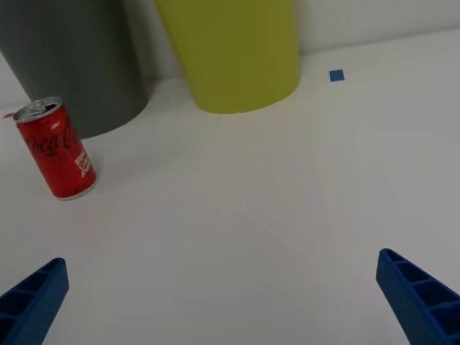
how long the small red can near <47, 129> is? 0.111 meters
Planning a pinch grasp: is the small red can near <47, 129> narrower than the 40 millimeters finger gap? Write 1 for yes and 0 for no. 0
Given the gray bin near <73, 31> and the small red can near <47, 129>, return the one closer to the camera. the small red can
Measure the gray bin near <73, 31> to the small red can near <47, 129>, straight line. 0.158 meters
